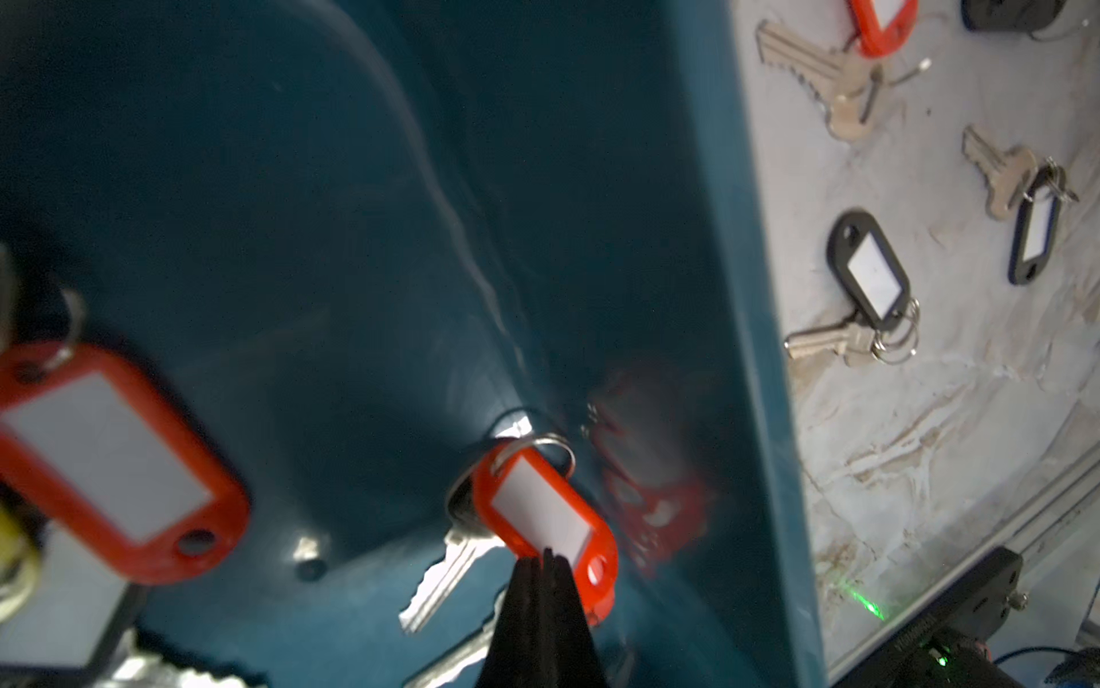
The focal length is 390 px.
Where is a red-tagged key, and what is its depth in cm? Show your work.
Location: (529, 505)
Endpoints: (483, 459), (613, 592)
Size in the image = sqrt((613 - 483)**2 + (592 - 459)**2) = 186 px
Real size ~ 4.9 cm
Distance from the camera = focal length * real size / size in the image = 390 * 4.9 / 186 = 10.3 cm
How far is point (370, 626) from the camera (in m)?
0.103
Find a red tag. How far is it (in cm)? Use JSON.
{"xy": [105, 457], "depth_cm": 6.8}
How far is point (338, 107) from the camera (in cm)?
7.1
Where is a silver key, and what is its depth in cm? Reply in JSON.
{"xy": [471, 651], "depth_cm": 11.7}
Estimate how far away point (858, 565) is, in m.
0.200
